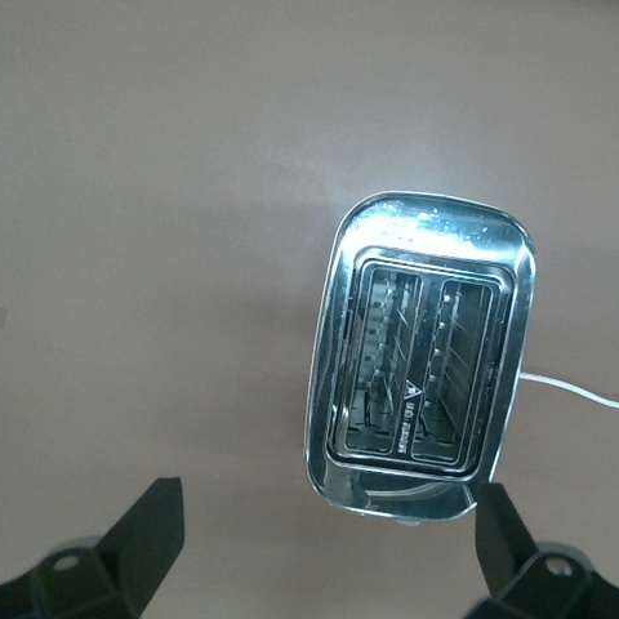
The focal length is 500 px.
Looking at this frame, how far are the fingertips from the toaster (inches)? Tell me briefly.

8.5 inches, roughly.

